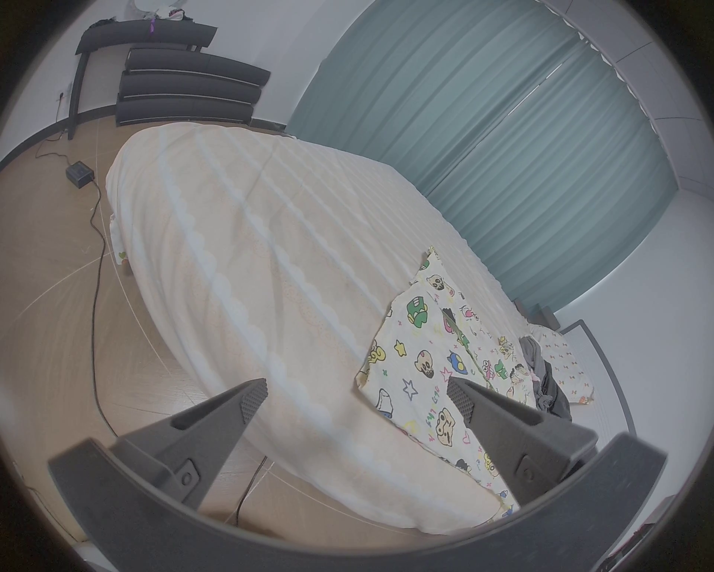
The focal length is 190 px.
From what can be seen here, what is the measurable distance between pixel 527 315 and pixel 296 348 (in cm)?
201.6

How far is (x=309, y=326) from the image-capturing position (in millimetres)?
181

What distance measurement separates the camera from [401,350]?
233 mm

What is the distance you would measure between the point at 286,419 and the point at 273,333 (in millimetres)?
75

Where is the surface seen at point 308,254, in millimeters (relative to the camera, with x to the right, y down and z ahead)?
(-59, -39, 237)

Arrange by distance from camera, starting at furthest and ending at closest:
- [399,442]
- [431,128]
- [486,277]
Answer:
[431,128] → [486,277] → [399,442]

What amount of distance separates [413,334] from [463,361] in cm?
13.9

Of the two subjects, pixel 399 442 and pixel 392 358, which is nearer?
pixel 399 442

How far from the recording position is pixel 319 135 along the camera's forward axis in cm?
161.2

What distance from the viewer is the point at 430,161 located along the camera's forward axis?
1.33m

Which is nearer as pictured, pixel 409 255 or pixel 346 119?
pixel 409 255

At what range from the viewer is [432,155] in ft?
4.29

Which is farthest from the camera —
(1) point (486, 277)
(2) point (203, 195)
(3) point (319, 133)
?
(3) point (319, 133)

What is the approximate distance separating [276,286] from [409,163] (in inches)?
66.13

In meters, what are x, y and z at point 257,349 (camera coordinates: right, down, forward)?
(-0.082, 0.054, 0.147)

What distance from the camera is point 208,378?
141 mm

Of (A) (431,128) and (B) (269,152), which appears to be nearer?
(B) (269,152)

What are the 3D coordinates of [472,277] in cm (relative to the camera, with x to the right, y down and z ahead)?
(48.2, -3.1, 72.1)

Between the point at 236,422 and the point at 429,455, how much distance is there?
0.21 meters

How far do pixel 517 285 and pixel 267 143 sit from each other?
2021mm

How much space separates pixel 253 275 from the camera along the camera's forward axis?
0.17 metres

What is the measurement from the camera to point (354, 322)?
0.22 metres

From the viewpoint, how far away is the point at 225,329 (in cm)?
14.3
